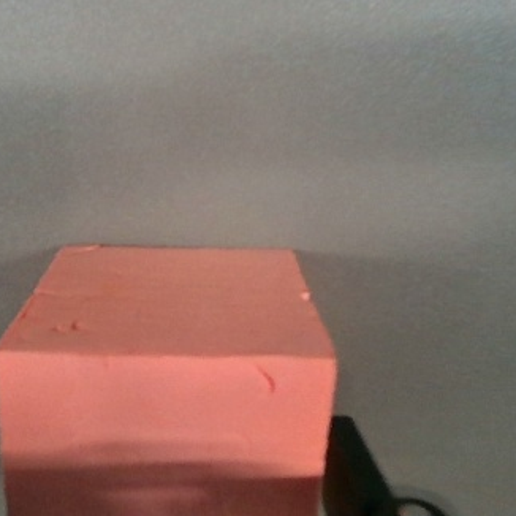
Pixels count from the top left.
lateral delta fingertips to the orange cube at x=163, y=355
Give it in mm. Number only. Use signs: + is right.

+5

